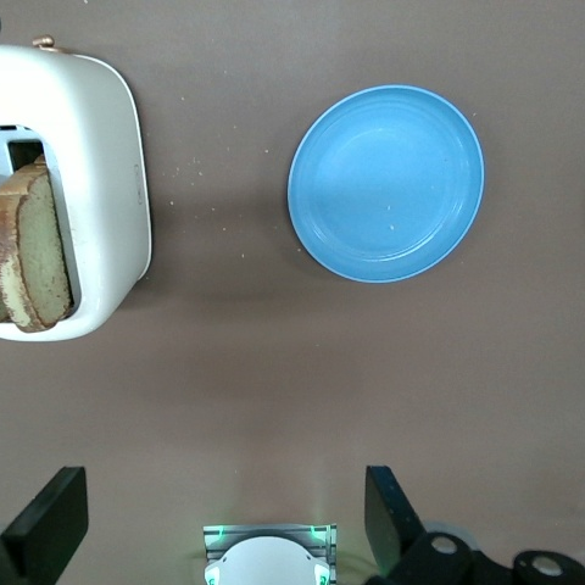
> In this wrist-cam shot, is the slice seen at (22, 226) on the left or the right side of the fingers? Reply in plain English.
Relative to the gripper, the slice seen at (22, 226) is on the left.
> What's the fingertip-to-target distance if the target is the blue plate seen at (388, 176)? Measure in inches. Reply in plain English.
The blue plate sits 16.0 inches from the gripper's fingertips.
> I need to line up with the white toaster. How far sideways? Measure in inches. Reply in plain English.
With respect to the gripper tips, the lateral displacement of the white toaster is 6.5 inches to the left.
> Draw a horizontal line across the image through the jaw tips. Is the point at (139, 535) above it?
No.
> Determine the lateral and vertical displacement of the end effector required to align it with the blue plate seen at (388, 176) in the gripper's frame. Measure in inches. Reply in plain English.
The in-plane displacement from the gripper axis to the blue plate seen at (388, 176) amounts to 5.7 inches to the right and 6.3 inches up.
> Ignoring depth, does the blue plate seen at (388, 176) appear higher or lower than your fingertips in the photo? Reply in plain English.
The blue plate seen at (388, 176) is higher in the photo.
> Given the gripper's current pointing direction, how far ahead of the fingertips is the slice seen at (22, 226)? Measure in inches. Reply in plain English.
Projected onto the approach axis, the distance from the fingertips to the slice seen at (22, 226) comes to 5.6 inches.
